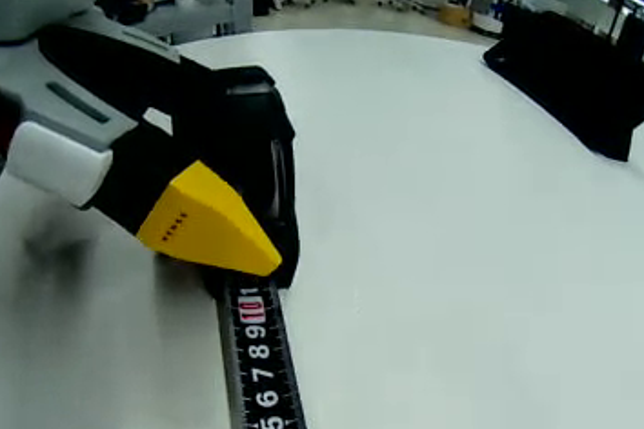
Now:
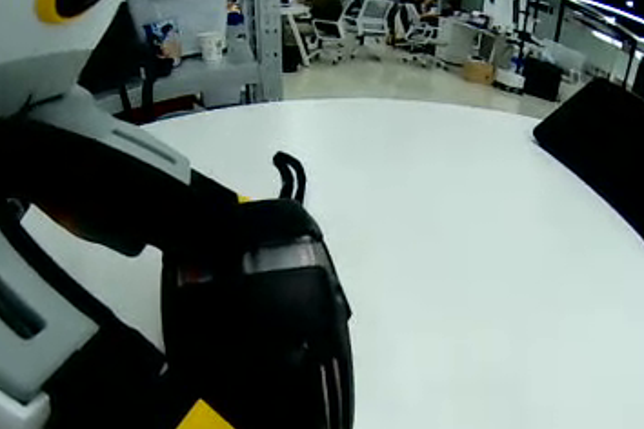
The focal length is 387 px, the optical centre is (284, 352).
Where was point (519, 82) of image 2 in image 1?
[497, 27]
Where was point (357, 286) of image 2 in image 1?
[312, 152]
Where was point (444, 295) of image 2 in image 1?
[384, 158]
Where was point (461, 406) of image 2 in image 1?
[396, 225]
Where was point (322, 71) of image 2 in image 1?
[295, 14]
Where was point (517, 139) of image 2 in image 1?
[469, 62]
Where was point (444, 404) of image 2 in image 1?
[382, 223]
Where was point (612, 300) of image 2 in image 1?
[542, 176]
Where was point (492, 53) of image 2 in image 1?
out of view
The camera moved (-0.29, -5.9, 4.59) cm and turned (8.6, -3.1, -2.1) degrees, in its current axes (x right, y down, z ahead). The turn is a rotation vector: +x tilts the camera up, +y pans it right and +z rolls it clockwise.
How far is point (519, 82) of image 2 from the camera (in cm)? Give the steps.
Same point in image 1: (497, 27)
Lens distortion: too large to triangulate
Depth ≈ 296.2 cm
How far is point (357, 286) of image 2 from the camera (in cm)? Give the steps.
Same point in image 1: (312, 152)
Lens distortion: too large to triangulate
Depth ≈ 19.6 cm
